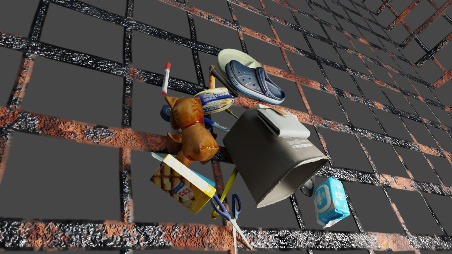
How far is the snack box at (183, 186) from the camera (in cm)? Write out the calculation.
Endpoints: (151, 152), (215, 193)
True span ≈ 17.7 cm
Apparent span = √((215 − 151)² + (193 − 152)²) = 76 px
Focal length ≈ 320 px
Distance = focal length × true span / apparent span = 320 × 17.7 / 76 = 74.5 cm
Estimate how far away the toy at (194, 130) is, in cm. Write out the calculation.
Endpoints: (175, 96), (202, 164)
True span ≈ 19.3 cm
Apparent span = √((202 − 175)² + (164 − 96)²) = 73 px
Distance = focal length × true span / apparent span = 320 × 19.3 / 73 = 84.6 cm
